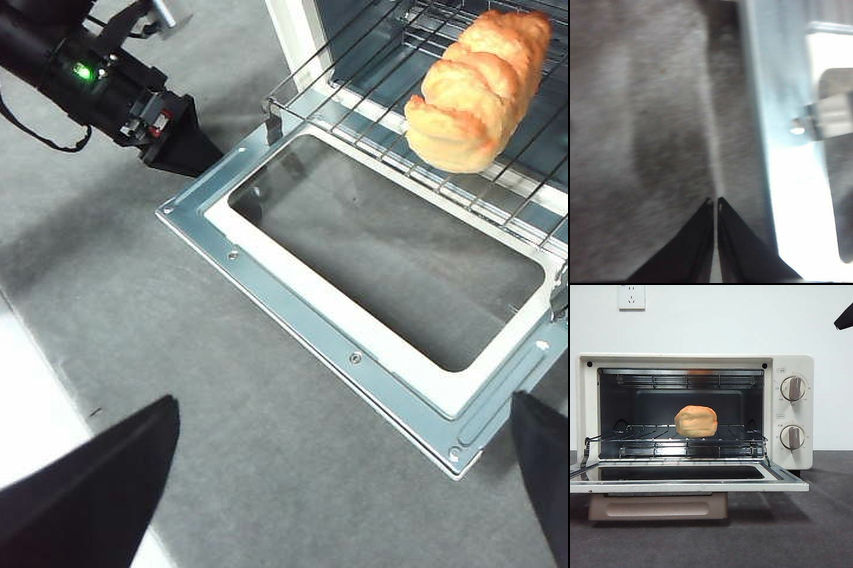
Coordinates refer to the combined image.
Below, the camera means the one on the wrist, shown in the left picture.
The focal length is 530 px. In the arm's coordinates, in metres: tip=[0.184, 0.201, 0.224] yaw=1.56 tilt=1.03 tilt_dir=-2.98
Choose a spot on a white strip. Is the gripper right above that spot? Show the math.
White strip: at (4, 403)
Where the gripper would land: (440, 561)
Error right in the image ≈ -0.305 m
Error up in the image ≈ 0.109 m
Image right, in the arm's axes = (cos(yaw), sin(yaw)) = (cos(1.56), sin(1.56)) = (0.011, 1.000)
Image up, in the arm's axes = (-sin(yaw), cos(yaw)) = (-1.000, 0.011)
Move = error right · image right + error up · image up = -0.305 · (0.011, 1.000) + 0.109 · (-1.000, 0.011) = (-0.112, -0.304) m
Target = tip + move = (0.184, 0.201) + (-0.112, -0.304) = (0.072, -0.103) m
Length of the move = √((-0.112)² + (-0.304)²) = 0.324 m
Lined up (within 0.02 m)? 0.324 ≥ 0.02, so no
